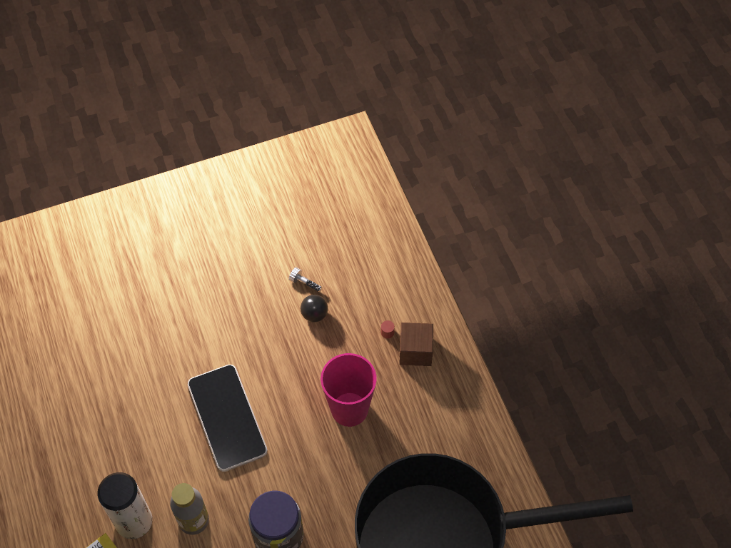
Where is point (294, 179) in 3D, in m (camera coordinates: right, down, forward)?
(-0.118, -0.157, 1.979)

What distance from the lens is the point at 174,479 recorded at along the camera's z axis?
1.721 metres

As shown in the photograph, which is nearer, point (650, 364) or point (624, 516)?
point (624, 516)

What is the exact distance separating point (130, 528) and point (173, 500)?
0.257 feet

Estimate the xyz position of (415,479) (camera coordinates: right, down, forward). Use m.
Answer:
(0.072, 0.293, 1.691)

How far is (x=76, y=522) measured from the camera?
66.53 inches

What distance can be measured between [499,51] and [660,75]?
1.366 ft

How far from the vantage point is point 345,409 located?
66.21 inches

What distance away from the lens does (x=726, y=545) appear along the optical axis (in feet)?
8.008

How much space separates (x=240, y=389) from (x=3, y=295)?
0.416 metres

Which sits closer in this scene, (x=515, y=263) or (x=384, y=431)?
(x=384, y=431)

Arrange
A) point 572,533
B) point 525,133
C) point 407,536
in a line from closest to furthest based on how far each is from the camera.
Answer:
point 407,536
point 572,533
point 525,133

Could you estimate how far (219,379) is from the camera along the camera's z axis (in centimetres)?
179.0

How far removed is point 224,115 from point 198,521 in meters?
1.537

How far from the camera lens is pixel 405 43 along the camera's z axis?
309.8 centimetres

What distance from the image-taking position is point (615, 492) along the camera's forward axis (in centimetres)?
249.7

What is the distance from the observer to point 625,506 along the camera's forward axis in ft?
5.094
